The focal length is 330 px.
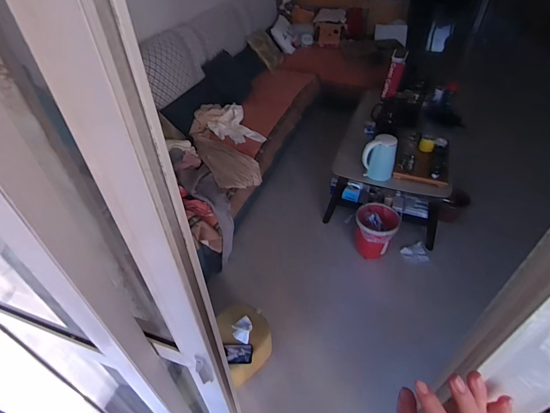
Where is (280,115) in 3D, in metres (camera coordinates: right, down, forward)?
(0.045, -0.717, 2.585)

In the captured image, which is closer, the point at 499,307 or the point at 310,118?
the point at 499,307

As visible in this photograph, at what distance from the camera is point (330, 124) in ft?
8.40

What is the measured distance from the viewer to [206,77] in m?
2.65

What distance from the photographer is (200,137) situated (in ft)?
7.61

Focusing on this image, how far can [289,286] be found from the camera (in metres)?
2.30

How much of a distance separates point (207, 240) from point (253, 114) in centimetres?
129.9

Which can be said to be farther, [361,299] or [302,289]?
[302,289]

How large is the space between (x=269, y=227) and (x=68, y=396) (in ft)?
4.88

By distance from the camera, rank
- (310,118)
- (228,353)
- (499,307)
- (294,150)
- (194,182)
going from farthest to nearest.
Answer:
(310,118)
(294,150)
(194,182)
(228,353)
(499,307)

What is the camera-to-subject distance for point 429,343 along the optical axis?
162.6 cm

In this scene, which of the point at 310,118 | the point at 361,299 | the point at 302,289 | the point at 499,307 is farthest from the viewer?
the point at 310,118

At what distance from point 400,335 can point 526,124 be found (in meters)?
1.22

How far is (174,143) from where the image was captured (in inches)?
80.75

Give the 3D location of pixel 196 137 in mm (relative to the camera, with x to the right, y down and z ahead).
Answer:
(-556, -486, 2318)

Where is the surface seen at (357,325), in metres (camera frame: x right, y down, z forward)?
(0.490, 0.708, 1.958)

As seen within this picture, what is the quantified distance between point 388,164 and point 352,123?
2.208ft

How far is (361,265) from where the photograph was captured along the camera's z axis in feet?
6.59

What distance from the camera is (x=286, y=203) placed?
93.14 inches

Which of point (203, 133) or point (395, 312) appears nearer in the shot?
point (395, 312)

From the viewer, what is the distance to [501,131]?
1.13 m

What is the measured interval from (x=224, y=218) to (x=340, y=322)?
977 millimetres

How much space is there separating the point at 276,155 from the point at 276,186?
235 millimetres
